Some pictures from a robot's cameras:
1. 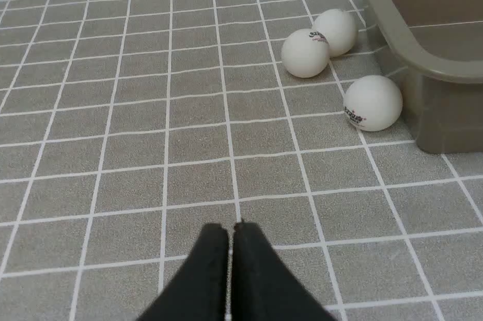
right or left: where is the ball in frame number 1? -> Right.
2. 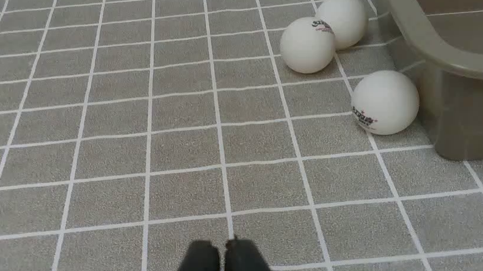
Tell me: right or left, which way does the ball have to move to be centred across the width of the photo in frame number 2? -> Left.
